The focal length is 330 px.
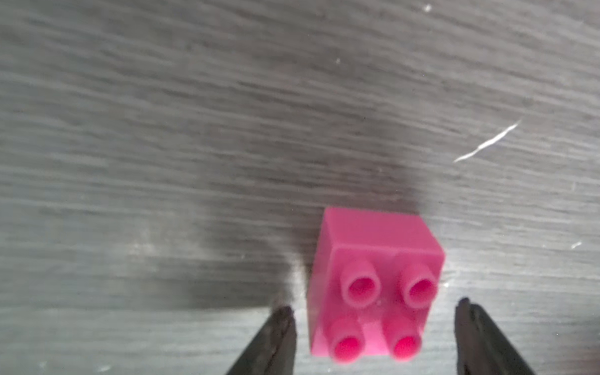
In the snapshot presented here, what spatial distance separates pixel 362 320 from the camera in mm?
94

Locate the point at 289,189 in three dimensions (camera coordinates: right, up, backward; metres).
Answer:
(-0.002, 0.000, -0.097)

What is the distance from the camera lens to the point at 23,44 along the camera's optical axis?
81mm

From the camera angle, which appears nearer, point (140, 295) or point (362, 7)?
point (362, 7)

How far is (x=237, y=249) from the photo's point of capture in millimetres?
103

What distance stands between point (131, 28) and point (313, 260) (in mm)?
73

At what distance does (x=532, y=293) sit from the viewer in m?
0.120

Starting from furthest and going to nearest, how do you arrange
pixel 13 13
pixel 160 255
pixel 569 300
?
pixel 569 300 > pixel 160 255 > pixel 13 13

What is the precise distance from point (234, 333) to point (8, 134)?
73 millimetres

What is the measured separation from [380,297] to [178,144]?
0.209ft

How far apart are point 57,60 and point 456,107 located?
0.320 feet

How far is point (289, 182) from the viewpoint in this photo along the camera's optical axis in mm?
96

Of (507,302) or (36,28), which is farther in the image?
(507,302)

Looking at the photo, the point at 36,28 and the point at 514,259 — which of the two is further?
the point at 514,259

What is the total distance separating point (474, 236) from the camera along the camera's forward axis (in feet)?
0.354

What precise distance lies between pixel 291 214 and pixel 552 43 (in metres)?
0.092

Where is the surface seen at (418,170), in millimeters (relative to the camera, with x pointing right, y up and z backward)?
(36, 5, -97)

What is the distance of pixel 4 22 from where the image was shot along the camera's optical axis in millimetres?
79

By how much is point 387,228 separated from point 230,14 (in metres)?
0.066

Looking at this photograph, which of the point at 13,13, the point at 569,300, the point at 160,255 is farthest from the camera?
the point at 569,300

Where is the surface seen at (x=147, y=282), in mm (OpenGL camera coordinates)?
(-39, -22, -105)

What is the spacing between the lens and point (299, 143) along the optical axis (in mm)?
92

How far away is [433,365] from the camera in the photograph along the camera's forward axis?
0.128 m
